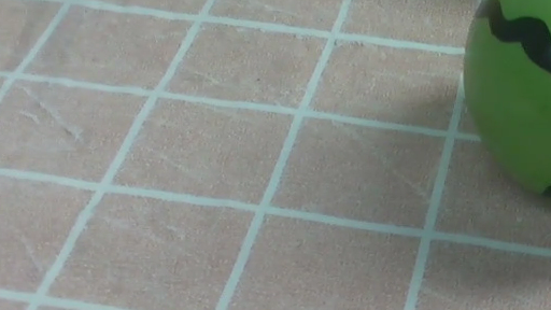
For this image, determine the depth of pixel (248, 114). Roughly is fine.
It's about 0.32 meters away.

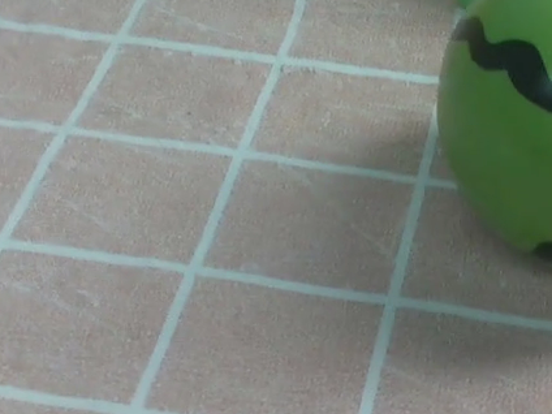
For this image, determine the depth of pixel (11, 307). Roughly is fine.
It's about 0.28 meters away.

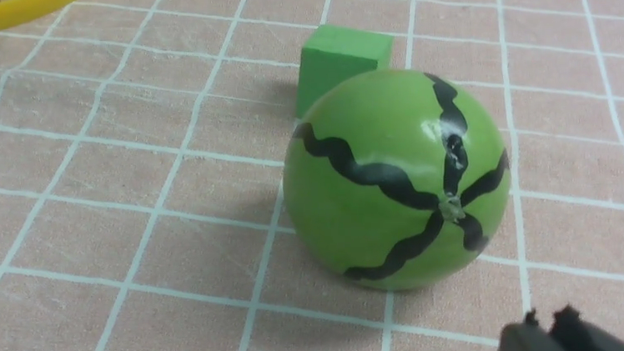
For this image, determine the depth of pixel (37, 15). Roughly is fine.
It's about 0.42 meters away.

